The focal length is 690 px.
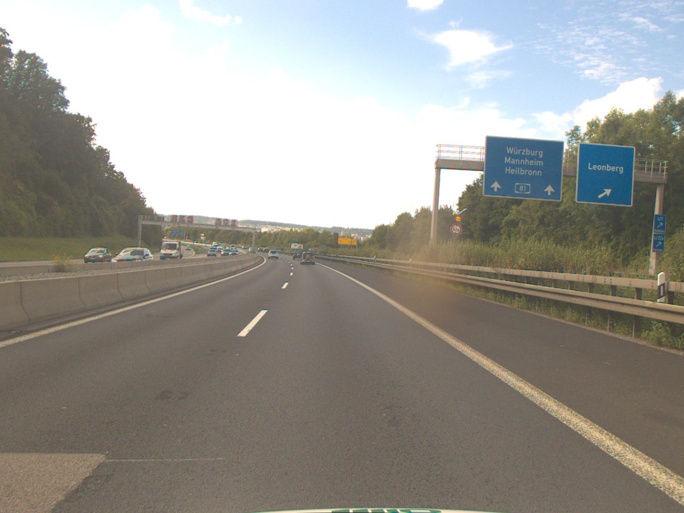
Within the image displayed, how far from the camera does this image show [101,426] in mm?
6176

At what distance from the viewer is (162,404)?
23.1ft

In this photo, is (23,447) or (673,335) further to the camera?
(673,335)

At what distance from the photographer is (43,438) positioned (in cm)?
575

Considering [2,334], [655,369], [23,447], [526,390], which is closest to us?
[23,447]

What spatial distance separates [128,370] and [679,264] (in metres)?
10.1

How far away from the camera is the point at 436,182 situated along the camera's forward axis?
4809cm

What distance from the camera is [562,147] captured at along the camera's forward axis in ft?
157

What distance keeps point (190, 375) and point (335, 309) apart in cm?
1053

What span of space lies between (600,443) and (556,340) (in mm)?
7446

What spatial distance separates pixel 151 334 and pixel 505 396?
7.73m

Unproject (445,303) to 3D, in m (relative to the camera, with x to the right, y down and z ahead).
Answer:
(3.32, 1.43, 22.15)

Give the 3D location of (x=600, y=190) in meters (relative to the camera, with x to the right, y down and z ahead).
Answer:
(17.40, -4.26, 46.27)

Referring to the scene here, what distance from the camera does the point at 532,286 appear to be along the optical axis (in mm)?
21285

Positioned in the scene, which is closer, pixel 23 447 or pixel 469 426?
pixel 23 447

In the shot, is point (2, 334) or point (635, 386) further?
point (2, 334)

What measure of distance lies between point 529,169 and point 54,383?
43538 millimetres

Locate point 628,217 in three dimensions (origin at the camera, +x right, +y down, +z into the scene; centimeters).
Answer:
(2419, -316, 5807)

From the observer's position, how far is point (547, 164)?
47789 millimetres

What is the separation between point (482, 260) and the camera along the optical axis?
3241cm

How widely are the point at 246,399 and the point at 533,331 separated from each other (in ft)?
27.2

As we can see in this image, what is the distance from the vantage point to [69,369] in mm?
9073

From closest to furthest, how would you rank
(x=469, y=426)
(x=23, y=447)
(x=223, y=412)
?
(x=23, y=447), (x=469, y=426), (x=223, y=412)
